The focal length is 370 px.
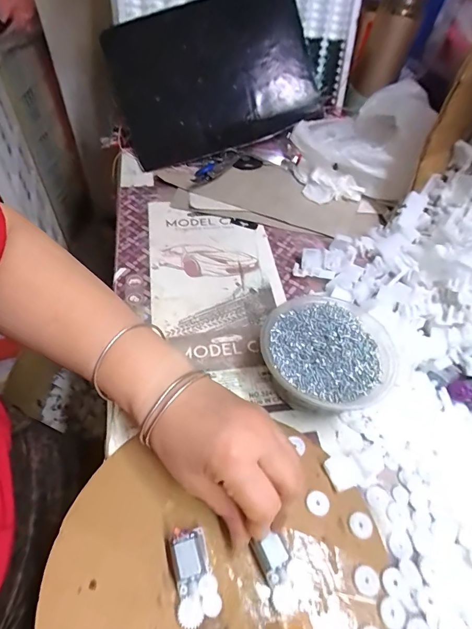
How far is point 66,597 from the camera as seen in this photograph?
9.15 inches

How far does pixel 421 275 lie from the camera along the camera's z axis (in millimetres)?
401

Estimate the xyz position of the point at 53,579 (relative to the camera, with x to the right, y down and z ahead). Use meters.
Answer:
(-0.119, 0.173, 0.237)

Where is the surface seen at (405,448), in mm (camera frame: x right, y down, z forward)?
(142, 112, 305)

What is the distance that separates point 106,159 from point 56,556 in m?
1.135

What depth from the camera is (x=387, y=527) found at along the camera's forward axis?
10.76 inches

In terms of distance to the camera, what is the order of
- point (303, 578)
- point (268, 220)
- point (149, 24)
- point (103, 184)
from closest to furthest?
point (303, 578) → point (268, 220) → point (149, 24) → point (103, 184)

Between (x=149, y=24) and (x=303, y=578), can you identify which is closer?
(x=303, y=578)

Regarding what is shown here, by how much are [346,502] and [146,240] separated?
34.3 centimetres

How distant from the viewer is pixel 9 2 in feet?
3.167

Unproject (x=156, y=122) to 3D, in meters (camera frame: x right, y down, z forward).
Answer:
(-0.125, -0.304, 0.577)

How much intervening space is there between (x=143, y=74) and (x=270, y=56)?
0.634ft

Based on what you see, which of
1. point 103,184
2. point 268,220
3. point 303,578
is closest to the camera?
point 303,578

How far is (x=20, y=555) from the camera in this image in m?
0.306

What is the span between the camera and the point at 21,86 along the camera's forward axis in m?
1.026

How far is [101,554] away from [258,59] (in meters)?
0.635

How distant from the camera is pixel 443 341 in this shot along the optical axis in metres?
0.359

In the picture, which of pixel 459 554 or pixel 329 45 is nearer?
pixel 459 554

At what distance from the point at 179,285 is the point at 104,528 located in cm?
23.6

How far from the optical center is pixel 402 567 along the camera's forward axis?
0.840 ft

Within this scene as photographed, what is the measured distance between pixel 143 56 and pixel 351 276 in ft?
1.520

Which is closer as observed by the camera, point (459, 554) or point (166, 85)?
point (459, 554)

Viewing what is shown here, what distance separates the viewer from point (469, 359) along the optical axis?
13.39 inches
